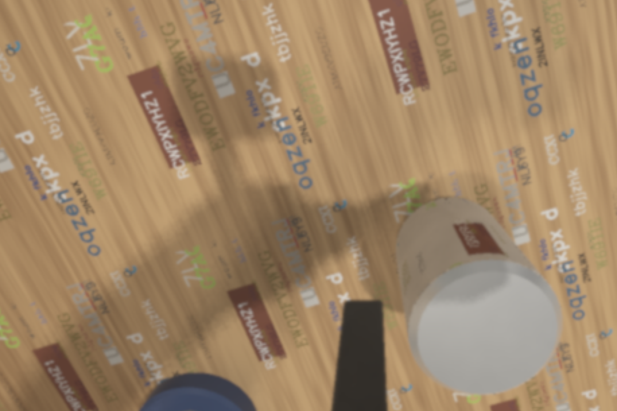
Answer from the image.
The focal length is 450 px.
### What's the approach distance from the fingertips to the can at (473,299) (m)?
0.086 m

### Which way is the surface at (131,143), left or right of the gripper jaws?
left

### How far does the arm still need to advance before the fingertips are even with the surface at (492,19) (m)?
0.198 m

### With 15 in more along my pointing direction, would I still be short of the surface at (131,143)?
no

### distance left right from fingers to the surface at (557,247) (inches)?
3.6 in to the right

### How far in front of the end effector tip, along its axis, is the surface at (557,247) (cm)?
19.6 cm

